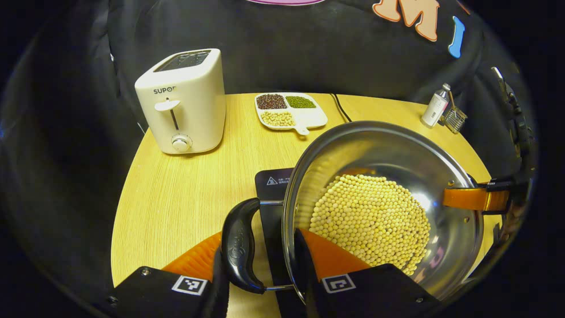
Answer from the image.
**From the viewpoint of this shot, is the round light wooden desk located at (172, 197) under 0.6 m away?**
yes

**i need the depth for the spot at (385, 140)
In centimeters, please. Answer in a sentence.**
From where the picture was taken, the spot at (385, 140) is about 20.8 cm away.

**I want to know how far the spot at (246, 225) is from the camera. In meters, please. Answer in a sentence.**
The z-distance from the camera to the spot at (246, 225) is 0.113 m.

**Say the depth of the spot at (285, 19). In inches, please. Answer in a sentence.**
The camera sees the spot at (285, 19) at a depth of 12.2 in.

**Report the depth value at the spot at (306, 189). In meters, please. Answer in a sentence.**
Seen from the camera, the spot at (306, 189) lies at a depth of 0.179 m.

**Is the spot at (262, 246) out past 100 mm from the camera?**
yes

